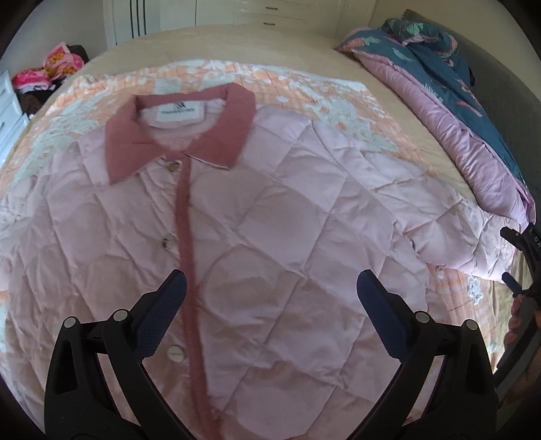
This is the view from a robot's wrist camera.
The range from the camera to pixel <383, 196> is 0.218 m.
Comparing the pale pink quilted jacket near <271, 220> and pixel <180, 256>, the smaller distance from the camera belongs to pixel <180, 256>.
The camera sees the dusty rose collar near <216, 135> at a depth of 0.236 m.
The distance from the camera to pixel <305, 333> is 0.146 m.
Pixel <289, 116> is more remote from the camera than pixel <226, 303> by 0.124 m.
